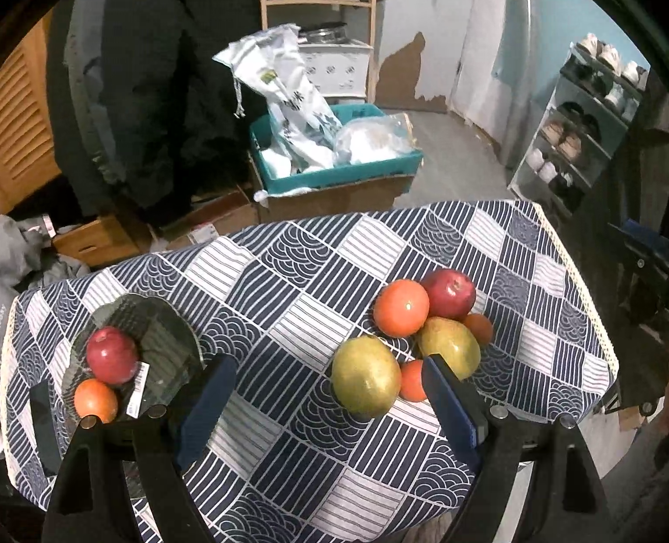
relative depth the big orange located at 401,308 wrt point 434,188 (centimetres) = -79.4
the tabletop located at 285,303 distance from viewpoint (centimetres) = 30.8
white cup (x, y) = White cup not found
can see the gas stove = No
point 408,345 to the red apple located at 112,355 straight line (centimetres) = 35.2
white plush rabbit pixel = Can't see any white plush rabbit
